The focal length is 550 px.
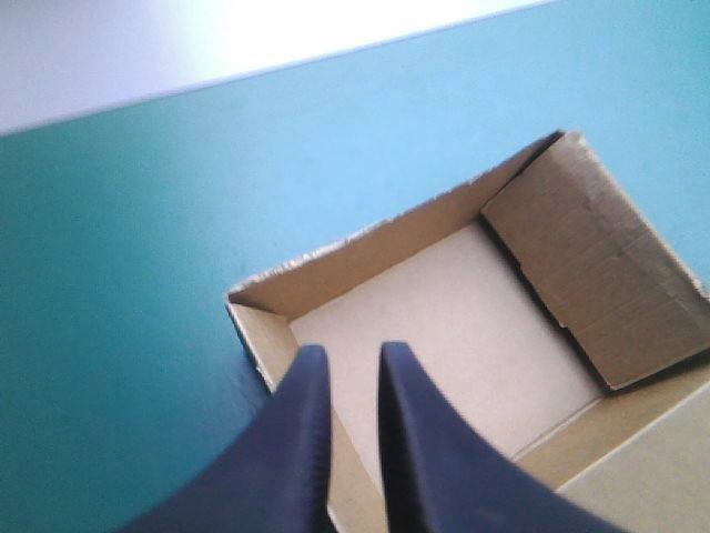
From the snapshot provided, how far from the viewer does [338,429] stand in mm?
390

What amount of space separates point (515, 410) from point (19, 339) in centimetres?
38.4

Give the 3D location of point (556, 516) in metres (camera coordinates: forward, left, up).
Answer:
(0.060, -0.022, -0.030)

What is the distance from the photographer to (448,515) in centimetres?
6.0

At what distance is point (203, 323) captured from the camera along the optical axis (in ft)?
1.45

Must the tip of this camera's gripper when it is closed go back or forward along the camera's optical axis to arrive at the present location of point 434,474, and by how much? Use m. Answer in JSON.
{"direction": "back", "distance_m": 0.050}

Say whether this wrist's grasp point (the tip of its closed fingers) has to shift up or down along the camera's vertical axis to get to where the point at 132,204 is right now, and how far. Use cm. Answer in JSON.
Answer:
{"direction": "up", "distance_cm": 6.1}

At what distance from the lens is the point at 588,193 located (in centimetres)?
37.1

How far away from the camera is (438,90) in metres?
0.56

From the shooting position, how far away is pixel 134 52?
0.53 m

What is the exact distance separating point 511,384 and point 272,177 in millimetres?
270

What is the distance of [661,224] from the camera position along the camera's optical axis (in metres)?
0.52

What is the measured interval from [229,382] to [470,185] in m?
0.23

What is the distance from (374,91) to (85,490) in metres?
0.42

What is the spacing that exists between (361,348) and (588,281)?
176mm

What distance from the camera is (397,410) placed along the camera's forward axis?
0.09 metres

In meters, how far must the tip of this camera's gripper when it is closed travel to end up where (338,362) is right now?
0.32

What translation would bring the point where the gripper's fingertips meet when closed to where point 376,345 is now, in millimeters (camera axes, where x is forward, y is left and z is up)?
(315, -19, -53)

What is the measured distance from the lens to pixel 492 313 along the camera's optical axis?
1.503ft

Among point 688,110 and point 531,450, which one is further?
point 688,110

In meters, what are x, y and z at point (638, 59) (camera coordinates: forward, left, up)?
(0.599, -0.311, 0.194)

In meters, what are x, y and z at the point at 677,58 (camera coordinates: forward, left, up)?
(0.606, -0.357, 0.198)

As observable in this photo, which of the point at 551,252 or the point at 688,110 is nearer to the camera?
the point at 551,252

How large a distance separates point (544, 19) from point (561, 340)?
0.36 m

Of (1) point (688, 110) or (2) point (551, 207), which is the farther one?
(1) point (688, 110)
